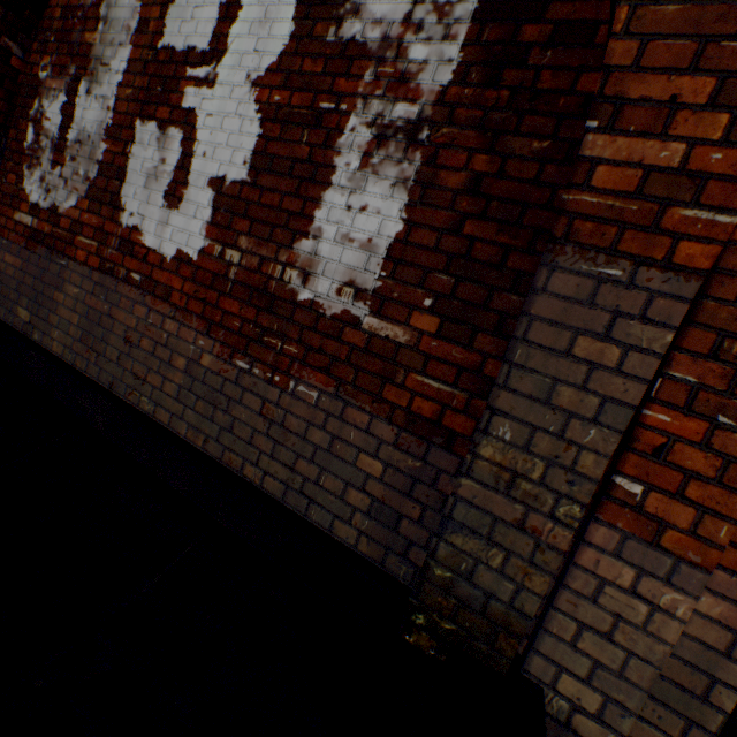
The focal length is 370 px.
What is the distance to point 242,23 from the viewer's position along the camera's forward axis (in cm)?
220

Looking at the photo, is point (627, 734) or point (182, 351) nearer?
point (627, 734)

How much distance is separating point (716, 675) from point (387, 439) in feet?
4.72

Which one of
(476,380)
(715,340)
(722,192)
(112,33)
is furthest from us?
(112,33)

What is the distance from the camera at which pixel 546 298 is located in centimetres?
132

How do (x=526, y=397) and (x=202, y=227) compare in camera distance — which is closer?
(x=526, y=397)

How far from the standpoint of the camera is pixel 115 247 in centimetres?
261

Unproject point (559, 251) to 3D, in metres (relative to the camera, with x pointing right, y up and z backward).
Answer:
(0.67, 0.41, -1.30)

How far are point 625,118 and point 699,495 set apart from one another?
1268 mm

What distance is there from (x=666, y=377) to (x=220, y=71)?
285 centimetres

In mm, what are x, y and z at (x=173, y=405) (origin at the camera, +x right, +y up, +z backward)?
(-1236, -237, -2334)

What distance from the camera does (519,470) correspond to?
53.2 inches

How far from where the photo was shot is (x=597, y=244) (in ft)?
4.12

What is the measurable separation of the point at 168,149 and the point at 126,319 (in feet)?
3.83

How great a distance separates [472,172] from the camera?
5.38 ft

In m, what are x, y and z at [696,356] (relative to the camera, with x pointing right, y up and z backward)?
(1.09, 0.04, -1.23)

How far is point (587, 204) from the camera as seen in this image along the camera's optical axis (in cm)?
126

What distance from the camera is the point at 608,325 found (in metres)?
1.25

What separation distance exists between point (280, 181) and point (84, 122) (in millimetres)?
2002

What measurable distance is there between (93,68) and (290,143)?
2.06 meters

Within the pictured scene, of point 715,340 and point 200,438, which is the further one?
point 200,438

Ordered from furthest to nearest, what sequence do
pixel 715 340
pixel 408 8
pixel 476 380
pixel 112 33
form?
pixel 112 33, pixel 408 8, pixel 476 380, pixel 715 340

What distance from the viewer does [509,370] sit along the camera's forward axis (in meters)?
1.37
